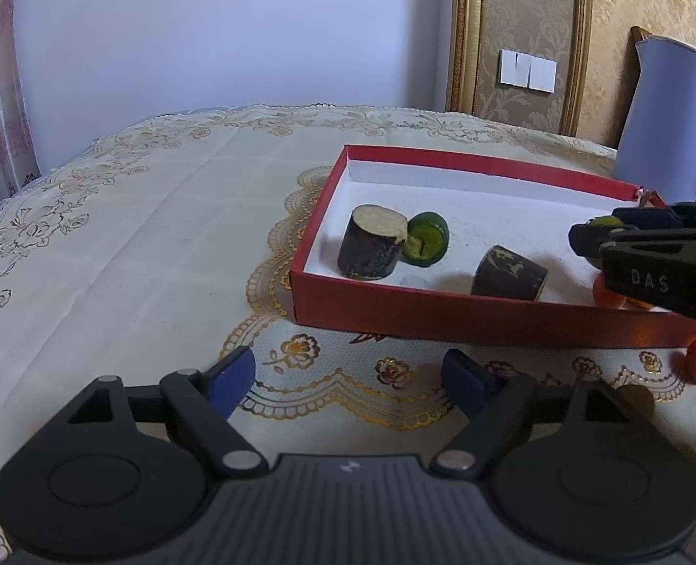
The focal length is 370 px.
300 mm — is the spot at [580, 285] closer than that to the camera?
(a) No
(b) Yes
b
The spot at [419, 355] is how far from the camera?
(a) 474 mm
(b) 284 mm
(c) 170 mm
c
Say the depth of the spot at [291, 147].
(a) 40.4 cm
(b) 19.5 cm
a
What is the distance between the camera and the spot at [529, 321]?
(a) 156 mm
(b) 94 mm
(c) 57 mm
a
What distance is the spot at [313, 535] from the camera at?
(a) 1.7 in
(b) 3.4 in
a
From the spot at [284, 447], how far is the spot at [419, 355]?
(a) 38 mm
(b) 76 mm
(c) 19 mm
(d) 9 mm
b
